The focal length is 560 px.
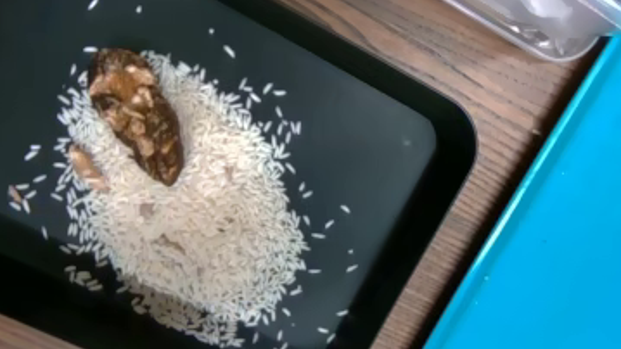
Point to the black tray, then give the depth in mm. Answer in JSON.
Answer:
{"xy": [384, 284], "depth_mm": 302}

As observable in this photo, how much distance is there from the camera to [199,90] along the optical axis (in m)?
0.29

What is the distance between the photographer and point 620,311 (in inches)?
12.26

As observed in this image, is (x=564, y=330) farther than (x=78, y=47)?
Yes

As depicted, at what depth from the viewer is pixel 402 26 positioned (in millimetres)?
292

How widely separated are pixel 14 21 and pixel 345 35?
0.16m

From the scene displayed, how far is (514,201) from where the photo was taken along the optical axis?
292mm

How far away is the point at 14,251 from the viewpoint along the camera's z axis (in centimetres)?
30.3

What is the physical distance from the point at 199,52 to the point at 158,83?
0.03 meters

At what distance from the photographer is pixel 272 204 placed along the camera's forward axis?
29.8 cm

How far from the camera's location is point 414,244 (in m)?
0.30

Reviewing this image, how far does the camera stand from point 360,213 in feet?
0.99

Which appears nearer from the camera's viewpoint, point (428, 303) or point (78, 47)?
point (78, 47)

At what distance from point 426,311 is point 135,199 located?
16.8 cm

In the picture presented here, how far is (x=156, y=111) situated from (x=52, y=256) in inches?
3.94

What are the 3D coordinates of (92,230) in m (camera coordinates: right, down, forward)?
(-0.111, 0.030, 0.300)

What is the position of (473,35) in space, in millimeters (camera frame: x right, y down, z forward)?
(85, -72, 293)
